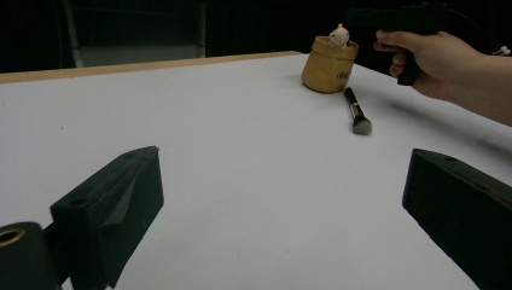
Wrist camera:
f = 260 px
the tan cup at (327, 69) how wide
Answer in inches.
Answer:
2.9 in
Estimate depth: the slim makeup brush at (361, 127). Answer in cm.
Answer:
33.2 cm
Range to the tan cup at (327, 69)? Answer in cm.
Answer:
42.0 cm
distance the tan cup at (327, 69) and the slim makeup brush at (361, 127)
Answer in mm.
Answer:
134 mm
